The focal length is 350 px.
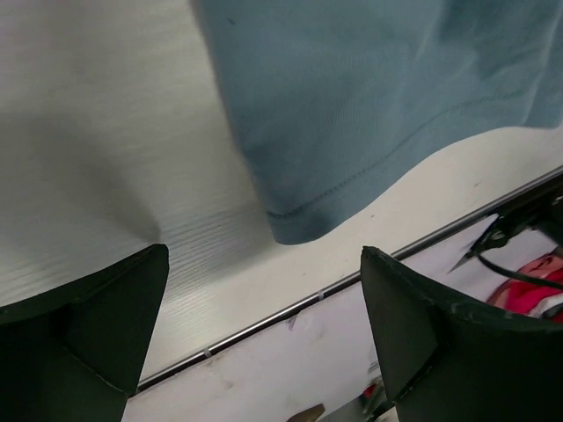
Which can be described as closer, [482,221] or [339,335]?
[482,221]

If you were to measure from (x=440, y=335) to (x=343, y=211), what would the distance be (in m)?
0.13

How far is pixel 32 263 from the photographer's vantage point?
0.13m

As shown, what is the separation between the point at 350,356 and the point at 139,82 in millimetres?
472

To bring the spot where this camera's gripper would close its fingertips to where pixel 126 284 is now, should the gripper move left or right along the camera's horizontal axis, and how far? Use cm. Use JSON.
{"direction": "left", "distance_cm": 4.2}

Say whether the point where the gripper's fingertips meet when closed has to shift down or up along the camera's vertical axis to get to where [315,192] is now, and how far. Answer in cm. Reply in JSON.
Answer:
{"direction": "up", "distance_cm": 2.8}

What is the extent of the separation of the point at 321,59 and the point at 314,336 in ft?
0.89

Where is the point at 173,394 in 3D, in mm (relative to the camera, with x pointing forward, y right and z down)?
(264, -78, 139)

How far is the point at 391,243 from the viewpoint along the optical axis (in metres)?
0.28

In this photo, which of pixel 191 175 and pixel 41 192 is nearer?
pixel 41 192

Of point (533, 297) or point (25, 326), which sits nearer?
point (25, 326)

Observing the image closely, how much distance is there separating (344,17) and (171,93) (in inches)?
2.58

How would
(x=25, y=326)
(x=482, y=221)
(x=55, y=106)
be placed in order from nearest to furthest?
1. (x=25, y=326)
2. (x=55, y=106)
3. (x=482, y=221)

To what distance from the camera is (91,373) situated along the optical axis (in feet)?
0.29

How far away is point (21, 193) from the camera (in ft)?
0.35

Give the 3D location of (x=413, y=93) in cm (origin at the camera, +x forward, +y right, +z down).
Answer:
(16.6, 6.7, -5.8)

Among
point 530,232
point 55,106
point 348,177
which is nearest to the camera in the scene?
point 55,106

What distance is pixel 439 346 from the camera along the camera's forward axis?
3.00 inches

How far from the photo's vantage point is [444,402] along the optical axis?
76 mm

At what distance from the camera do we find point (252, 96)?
0.405ft

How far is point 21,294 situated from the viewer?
135mm

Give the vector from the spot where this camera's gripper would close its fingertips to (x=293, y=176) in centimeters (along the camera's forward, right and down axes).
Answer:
(1.0, 1.4, -3.4)

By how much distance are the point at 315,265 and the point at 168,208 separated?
126mm

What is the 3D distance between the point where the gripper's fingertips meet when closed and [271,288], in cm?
8.8

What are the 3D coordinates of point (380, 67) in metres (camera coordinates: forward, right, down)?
(0.144, 0.044, -0.062)

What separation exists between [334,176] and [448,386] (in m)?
0.12

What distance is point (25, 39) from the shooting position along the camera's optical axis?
0.273ft
